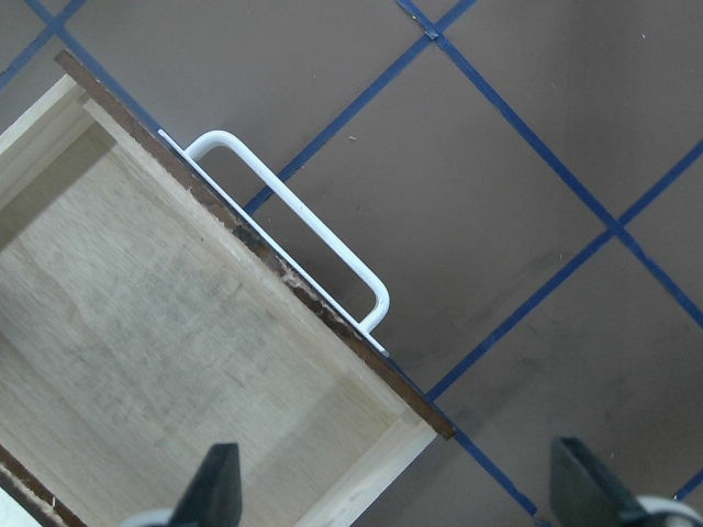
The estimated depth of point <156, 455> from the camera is 35.6 centimeters.
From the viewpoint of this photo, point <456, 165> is 45.9 centimeters away.
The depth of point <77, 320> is 35.1 centimeters.
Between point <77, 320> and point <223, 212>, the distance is 14.6 centimeters.
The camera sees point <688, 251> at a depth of 46.2 centimeters.
